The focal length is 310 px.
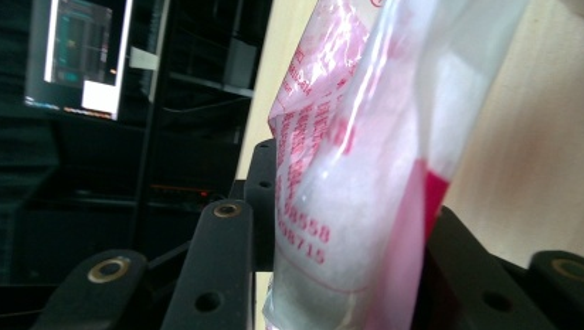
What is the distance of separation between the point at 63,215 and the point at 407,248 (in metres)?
1.828

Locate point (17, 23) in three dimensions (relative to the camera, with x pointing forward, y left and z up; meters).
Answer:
(1.766, 1.584, 0.819)

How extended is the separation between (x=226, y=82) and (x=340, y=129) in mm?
1673

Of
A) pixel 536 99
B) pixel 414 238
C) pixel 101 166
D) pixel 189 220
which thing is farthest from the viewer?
pixel 101 166

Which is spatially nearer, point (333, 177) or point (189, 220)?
point (333, 177)

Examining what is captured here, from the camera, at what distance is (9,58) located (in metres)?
1.801

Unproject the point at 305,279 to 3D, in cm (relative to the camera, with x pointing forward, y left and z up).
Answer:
(6.9, -0.3, -2.6)

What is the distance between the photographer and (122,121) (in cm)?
175.7

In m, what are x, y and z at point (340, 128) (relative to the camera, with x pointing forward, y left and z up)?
(0.062, -0.010, 0.007)

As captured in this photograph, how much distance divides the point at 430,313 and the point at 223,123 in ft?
6.847

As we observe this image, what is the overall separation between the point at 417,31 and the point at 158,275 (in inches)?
2.82

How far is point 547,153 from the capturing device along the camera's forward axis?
0.145 m

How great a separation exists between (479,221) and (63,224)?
1.815m

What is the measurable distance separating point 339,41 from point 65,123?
2.181 meters

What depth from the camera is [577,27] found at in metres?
0.140

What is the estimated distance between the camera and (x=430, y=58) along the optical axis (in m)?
0.055

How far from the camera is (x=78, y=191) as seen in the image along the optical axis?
185.0 centimetres

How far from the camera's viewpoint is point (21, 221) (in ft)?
4.682

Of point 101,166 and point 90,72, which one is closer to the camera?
point 90,72

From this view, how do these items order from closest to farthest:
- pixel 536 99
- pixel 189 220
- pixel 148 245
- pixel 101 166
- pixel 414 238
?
pixel 414 238
pixel 536 99
pixel 148 245
pixel 189 220
pixel 101 166

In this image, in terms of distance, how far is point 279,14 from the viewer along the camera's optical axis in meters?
0.454

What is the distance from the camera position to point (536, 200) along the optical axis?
146 millimetres

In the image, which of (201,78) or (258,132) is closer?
(258,132)
